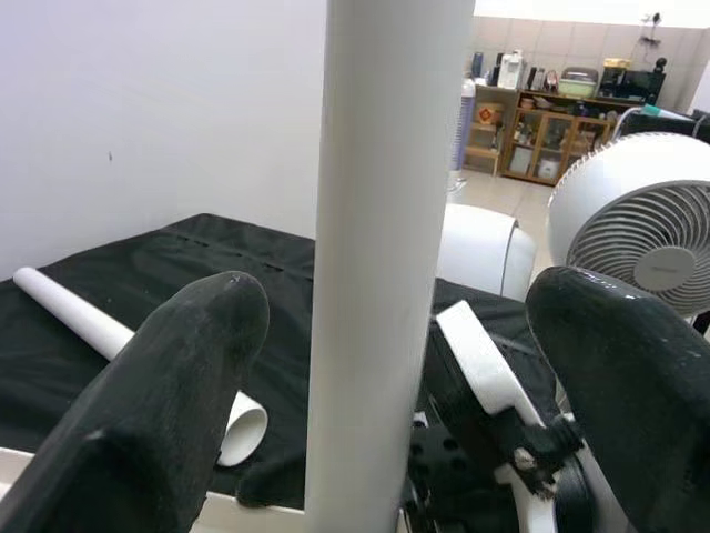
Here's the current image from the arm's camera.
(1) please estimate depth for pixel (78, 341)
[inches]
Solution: 16 in.
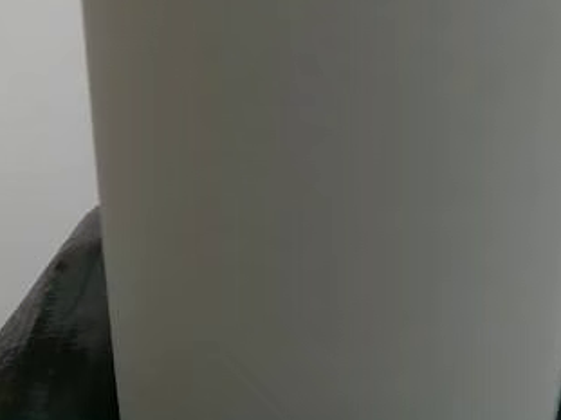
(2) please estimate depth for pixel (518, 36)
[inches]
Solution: 2 in.
